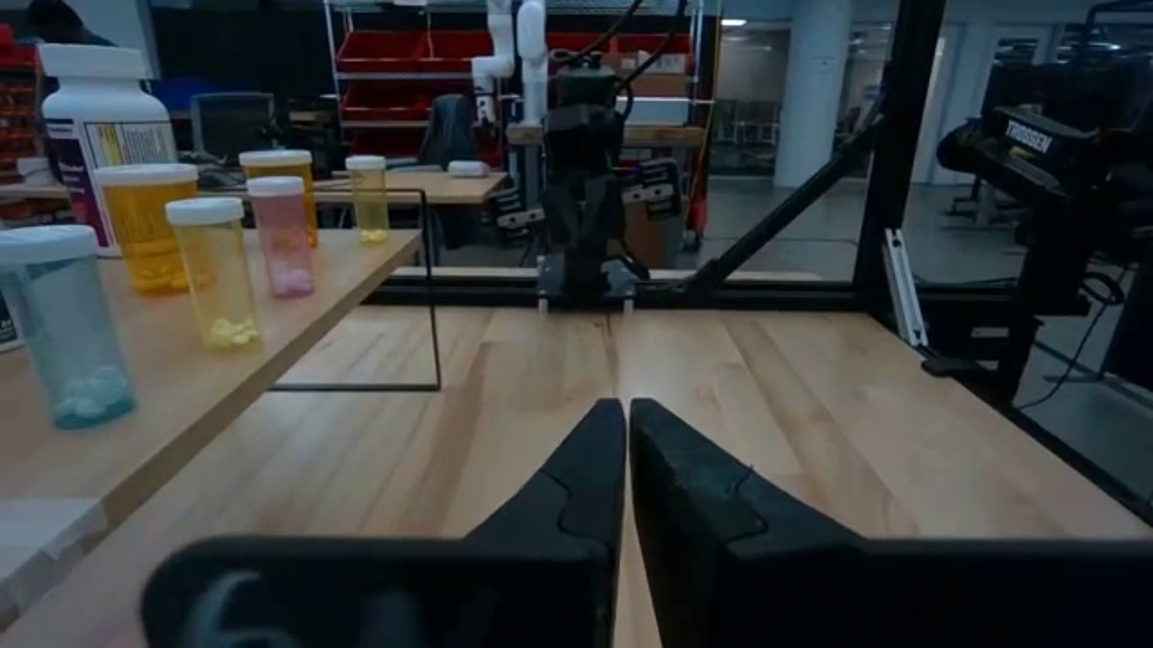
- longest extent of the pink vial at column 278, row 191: 63 mm
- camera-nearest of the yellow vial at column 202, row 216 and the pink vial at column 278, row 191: The yellow vial
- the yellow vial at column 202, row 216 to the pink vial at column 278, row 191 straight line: 75 mm
